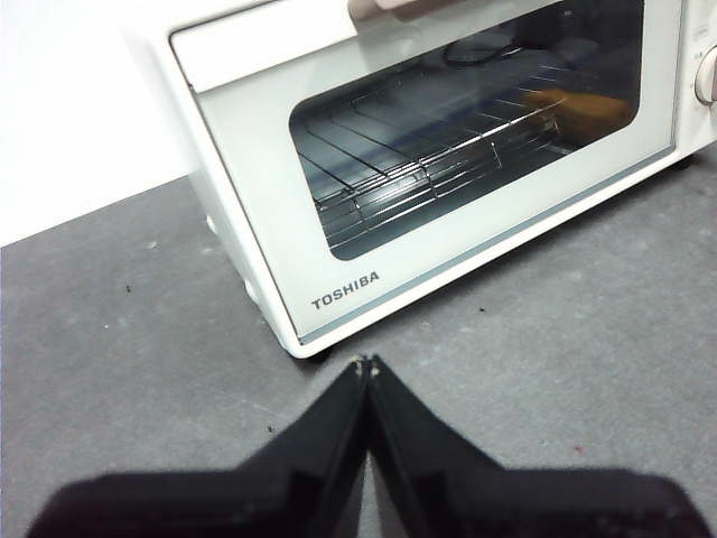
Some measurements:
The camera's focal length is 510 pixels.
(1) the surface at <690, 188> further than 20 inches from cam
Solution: No
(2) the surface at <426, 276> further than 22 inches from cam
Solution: No
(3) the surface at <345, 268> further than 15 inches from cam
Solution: No
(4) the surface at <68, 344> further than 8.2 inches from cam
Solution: Yes
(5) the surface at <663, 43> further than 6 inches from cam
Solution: Yes
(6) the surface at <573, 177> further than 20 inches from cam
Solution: No
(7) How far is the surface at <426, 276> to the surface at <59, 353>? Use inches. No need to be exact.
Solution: Roughly 12 inches
